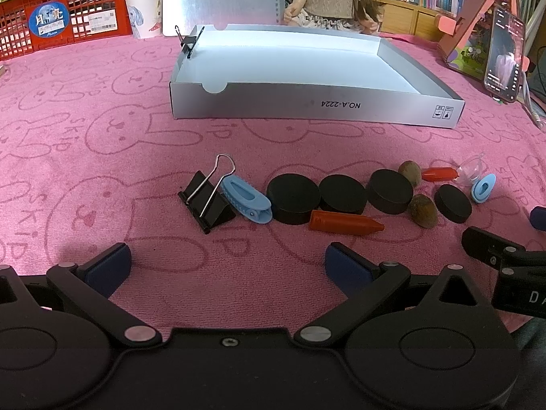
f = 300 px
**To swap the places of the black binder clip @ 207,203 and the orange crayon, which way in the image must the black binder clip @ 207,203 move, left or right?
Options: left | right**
right

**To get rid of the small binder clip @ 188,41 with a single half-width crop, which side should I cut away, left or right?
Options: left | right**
left

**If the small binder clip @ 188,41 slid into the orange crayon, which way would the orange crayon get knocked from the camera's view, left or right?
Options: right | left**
right

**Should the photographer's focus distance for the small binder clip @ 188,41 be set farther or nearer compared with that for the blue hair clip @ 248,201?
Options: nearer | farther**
farther

